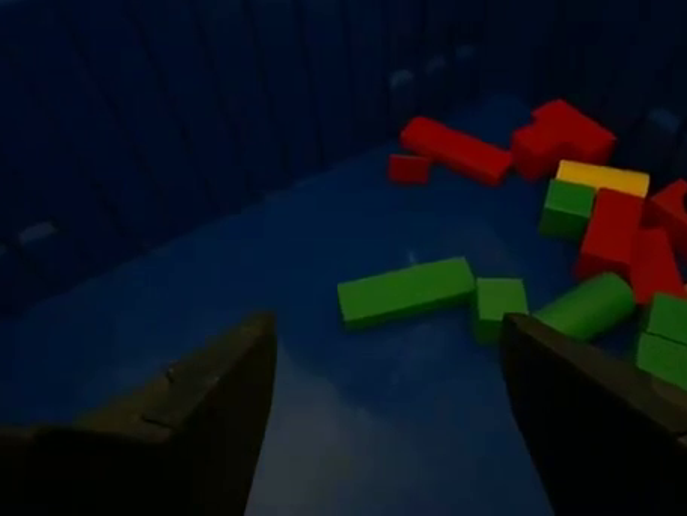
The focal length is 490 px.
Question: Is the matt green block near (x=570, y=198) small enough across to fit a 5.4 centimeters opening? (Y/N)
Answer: Y

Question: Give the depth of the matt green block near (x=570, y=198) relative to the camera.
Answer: It's roughly 33.9 centimeters from the lens.

